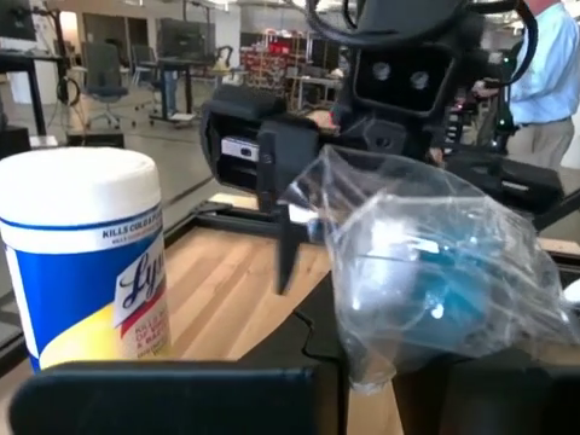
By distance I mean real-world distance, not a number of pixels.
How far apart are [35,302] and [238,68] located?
16.605 feet

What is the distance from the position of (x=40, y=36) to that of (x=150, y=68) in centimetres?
109.2

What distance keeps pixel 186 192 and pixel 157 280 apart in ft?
9.779

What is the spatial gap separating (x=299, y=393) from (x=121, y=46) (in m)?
5.786

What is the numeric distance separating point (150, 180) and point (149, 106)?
218.66 inches

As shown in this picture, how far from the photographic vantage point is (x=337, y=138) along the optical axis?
204mm

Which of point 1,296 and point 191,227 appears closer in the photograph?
point 191,227

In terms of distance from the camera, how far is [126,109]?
17.547 feet

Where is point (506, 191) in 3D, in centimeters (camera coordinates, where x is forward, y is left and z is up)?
(19.5, -11.4, 1.4)

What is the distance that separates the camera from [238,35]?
190.94 inches

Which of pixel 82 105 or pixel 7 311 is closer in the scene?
pixel 7 311

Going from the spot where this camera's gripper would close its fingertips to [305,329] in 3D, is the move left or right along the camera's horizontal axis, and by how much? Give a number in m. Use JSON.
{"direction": "left", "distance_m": 0.019}

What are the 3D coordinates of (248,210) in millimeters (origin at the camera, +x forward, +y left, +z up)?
(759, 77, 13)

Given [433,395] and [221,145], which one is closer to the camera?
[433,395]

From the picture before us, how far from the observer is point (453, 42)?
17.0 cm

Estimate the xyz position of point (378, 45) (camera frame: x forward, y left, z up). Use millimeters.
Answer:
(176, -41, 79)

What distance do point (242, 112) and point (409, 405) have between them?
6.35 inches

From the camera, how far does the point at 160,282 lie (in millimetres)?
329

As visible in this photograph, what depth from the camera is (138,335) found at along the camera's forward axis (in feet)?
1.047

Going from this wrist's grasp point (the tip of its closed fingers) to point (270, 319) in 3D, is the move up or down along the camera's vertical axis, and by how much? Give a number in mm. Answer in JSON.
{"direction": "down", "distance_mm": 104}

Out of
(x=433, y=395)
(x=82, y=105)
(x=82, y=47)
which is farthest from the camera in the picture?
(x=82, y=105)

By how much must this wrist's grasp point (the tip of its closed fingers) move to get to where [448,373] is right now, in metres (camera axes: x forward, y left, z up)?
(-0.052, -0.002, -0.004)

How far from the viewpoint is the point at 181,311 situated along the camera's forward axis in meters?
0.490

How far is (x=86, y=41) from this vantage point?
4546mm

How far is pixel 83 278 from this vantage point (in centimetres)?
28.1

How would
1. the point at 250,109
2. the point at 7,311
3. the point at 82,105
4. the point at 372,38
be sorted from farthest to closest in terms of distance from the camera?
the point at 82,105 > the point at 7,311 > the point at 250,109 > the point at 372,38

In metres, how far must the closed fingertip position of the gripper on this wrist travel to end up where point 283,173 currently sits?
0.102
